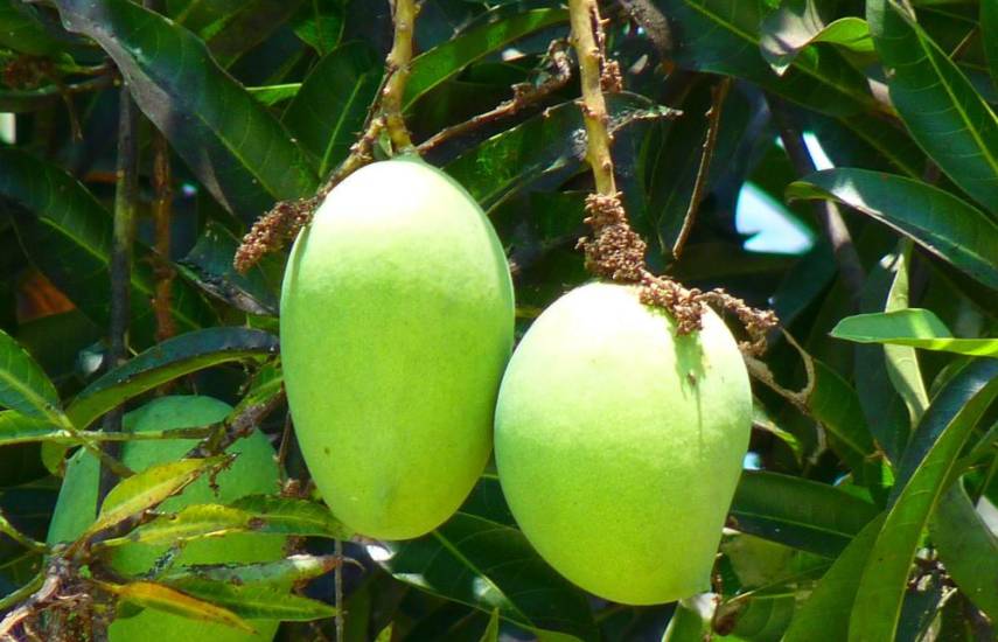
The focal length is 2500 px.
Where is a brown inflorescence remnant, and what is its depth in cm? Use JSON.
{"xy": [656, 290], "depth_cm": 71.9}
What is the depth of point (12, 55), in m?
1.00
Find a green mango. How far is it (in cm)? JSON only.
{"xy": [396, 346], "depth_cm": 71.0}
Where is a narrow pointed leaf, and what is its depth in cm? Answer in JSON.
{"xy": [169, 367], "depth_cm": 84.3}
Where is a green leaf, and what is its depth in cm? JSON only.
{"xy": [537, 148], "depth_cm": 86.7}
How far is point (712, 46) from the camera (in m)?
0.91
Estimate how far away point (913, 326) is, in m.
0.75
